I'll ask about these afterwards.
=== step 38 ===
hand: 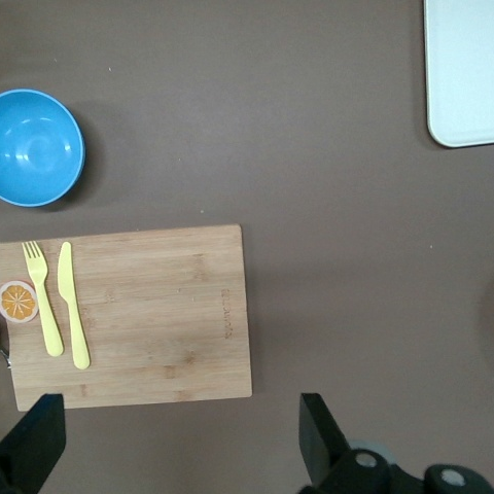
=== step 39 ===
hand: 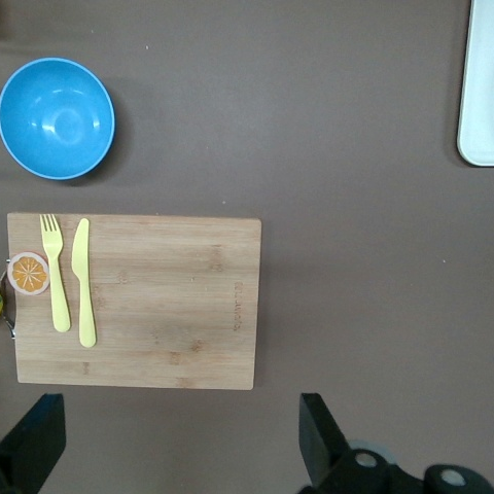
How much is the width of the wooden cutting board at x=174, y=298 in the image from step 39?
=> Approximately 32.6cm
